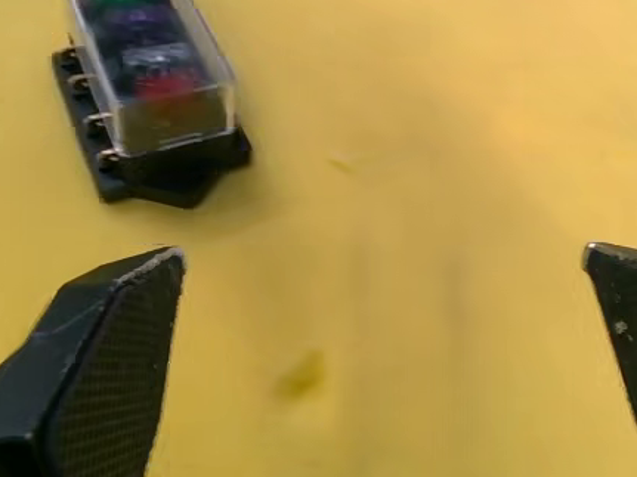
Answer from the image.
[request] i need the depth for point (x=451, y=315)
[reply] around 0.175 m
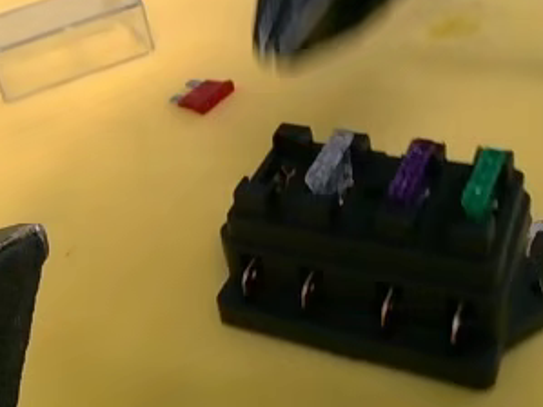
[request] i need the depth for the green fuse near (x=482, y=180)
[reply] around 0.147 m
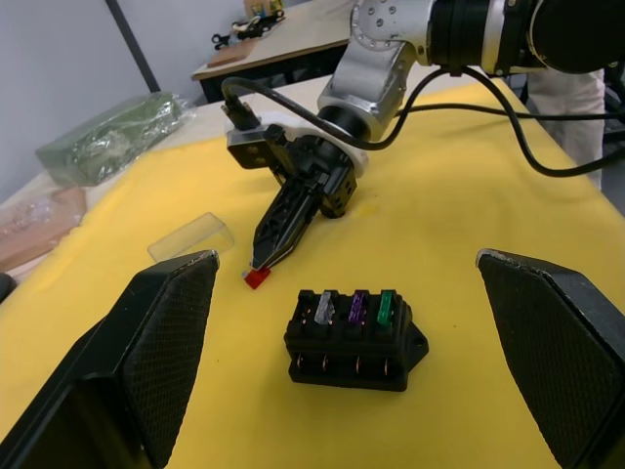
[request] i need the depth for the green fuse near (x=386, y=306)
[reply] around 0.194 m
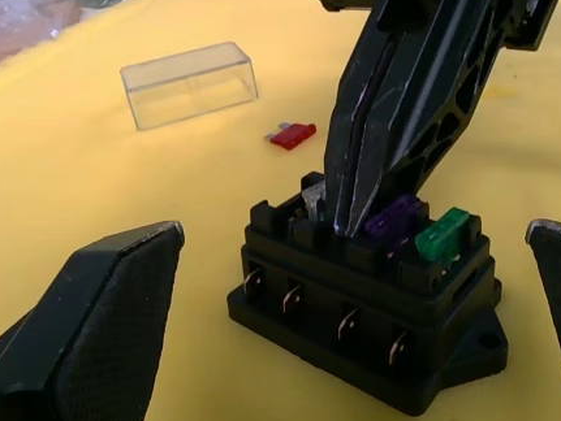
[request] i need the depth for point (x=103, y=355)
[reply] around 0.069 m
